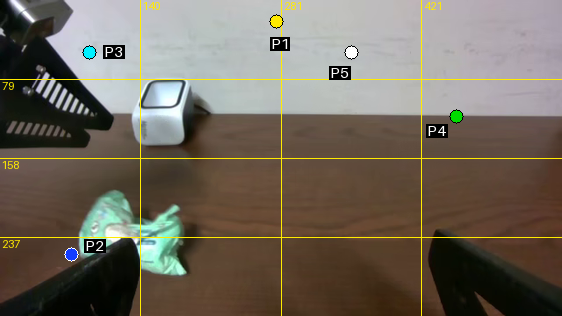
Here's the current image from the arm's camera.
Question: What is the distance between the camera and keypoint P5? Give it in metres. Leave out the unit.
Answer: 0.545

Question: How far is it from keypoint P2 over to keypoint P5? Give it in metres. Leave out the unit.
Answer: 0.531

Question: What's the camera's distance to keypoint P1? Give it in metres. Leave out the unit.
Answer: 0.523

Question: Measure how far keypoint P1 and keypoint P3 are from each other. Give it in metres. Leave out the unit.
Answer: 0.388

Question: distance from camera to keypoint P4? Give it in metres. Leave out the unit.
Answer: 0.588

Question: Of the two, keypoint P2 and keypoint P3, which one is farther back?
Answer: keypoint P3

